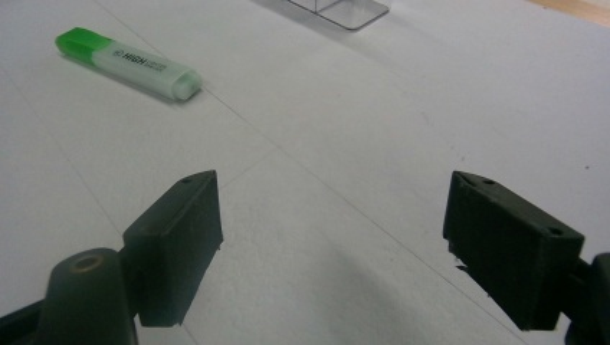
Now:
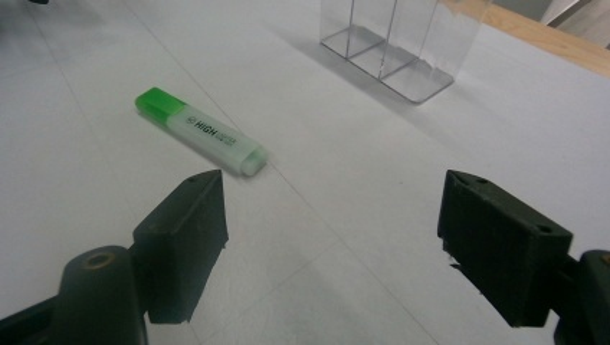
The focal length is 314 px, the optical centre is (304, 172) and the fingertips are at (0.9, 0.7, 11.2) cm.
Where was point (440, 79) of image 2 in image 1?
[375, 9]
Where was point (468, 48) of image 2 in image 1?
out of view
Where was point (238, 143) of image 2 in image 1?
[168, 68]
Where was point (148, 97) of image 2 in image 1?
[70, 35]
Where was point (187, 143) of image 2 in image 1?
[117, 78]
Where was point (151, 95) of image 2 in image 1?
[74, 34]
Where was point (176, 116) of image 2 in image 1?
[101, 50]
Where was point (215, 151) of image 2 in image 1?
[144, 79]
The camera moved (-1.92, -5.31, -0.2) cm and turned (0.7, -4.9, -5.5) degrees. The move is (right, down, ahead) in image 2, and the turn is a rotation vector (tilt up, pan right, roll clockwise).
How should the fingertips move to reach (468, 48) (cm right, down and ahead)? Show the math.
Same point in image 1: out of view, so can't triangulate
Depth by eye ≈ 25.9 cm
Right of the camera ≈ 13.7 cm
Down from the camera ≈ -10.3 cm
From the fingertips = (right, down, depth) − fingertips = (13.7, -10.3, 25.9) − (0.9, 0.7, 11.2) = (12.8, -11.0, 14.7) cm
Between the fingers? no
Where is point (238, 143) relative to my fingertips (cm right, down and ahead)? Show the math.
Same point in image 1: (168, 68)
Lens distortion: small
Without the rotation = (168, 68) rotated by (-0.7, 4.9, 5.5) degrees = (209, 65)
Disparity in y = 65 − 143 = -78 px
Pixels from centre = 65 − 172 = -107 px
Depth = (focal length × move down − pixels from centre × move ahead) / disparity = (314 × (-5.31) − (-107) × (-0.2)) / (-78) = (-1667.34 − 21.4) / (-78) = -1688.74 / (-78) = 21.7 cm
Right of the camera = (x − centre x) × depth / focal length = (238 − 304) × 21.7 / 314 = -4.6 cm
Down from the camera = (y − centre y) × depth / focal length = (143 − 172) × 21.7 / 314 = -2.0 cm
From the fingertips = (right, down, depth) − fingertips = (-4.6, -2.0, 21.7) − (0.9, 0.7, 11.2) = (-5.5, -2.7, 10.5) cm
Between the fingers? no
